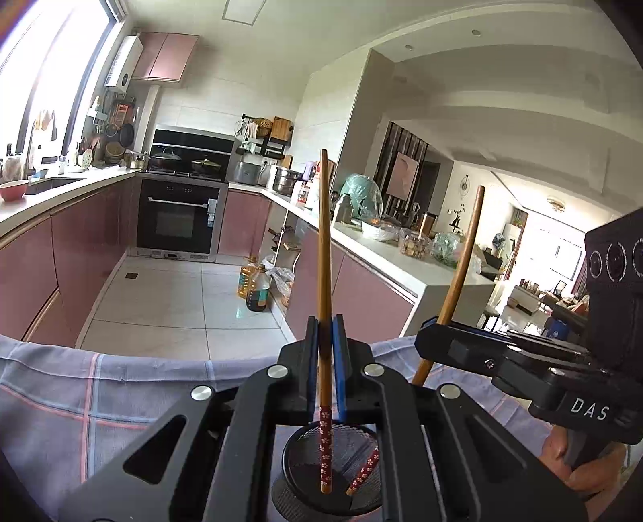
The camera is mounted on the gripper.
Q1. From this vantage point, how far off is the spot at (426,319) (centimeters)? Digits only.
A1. 71.4

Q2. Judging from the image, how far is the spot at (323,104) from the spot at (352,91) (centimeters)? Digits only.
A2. 50.2

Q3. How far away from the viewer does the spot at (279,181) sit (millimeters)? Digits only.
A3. 2030

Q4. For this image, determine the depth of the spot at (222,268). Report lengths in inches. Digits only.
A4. 88.2

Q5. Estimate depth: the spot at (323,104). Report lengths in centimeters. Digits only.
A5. 201.8

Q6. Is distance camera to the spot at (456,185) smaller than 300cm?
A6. no

